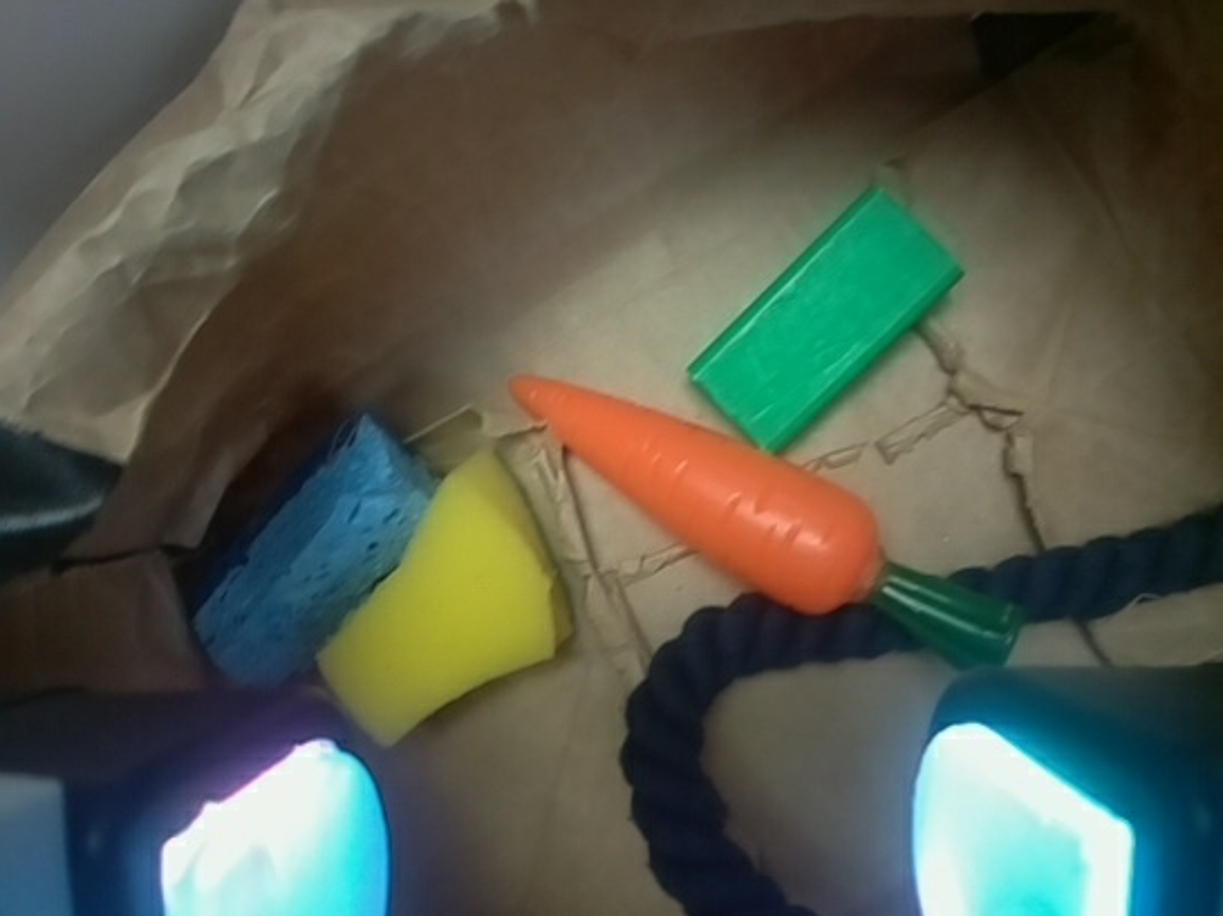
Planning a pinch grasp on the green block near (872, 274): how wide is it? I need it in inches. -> about 1.1 in
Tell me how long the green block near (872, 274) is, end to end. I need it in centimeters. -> about 6.1 cm
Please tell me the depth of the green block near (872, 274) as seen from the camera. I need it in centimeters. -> about 16.7 cm
